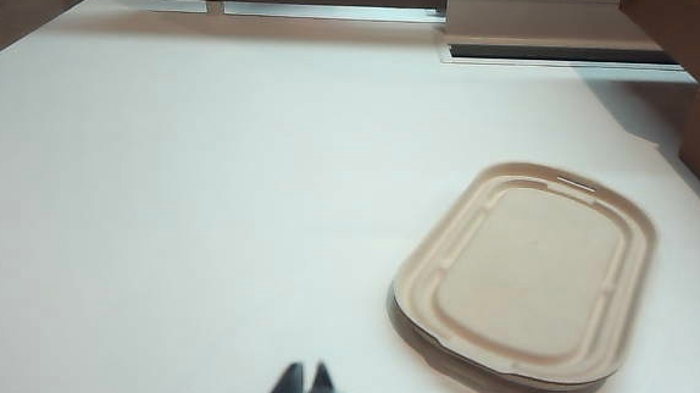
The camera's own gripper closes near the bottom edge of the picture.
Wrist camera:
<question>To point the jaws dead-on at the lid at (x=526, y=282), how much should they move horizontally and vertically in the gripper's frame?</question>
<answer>Right by 10 cm, down by 14 cm.</answer>
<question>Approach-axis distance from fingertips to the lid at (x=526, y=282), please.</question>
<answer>~19 cm.</answer>
